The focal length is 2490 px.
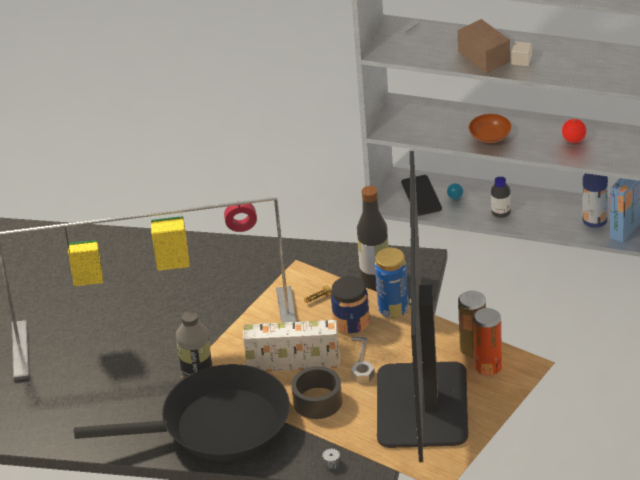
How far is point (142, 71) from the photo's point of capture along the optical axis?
704.4 centimetres

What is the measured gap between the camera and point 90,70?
7.064 meters

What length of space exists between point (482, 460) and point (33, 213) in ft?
4.948

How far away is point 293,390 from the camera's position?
4.672 m

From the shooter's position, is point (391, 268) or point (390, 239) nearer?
point (391, 268)

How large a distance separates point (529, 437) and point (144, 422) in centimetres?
147.0

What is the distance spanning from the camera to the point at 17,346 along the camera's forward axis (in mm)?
4870

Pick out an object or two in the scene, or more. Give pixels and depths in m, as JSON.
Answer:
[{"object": "monitor", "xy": [435, 375], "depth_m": 4.595}, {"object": "bottle", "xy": [193, 345], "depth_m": 4.710}]

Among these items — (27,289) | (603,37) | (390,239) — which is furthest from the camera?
(603,37)

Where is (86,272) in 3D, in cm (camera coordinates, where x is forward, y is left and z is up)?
(476.0, 44.7, -6.2)

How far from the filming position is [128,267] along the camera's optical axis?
16.561 ft

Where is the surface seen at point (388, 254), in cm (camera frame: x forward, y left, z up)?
(480.9, -13.2, -2.8)

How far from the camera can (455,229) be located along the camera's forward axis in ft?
21.099

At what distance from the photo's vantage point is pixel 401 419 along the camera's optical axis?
182.98 inches

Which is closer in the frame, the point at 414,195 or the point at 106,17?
the point at 414,195

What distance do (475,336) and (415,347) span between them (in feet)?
1.491

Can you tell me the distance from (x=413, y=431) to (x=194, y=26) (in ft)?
9.187

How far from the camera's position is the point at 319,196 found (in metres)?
6.570
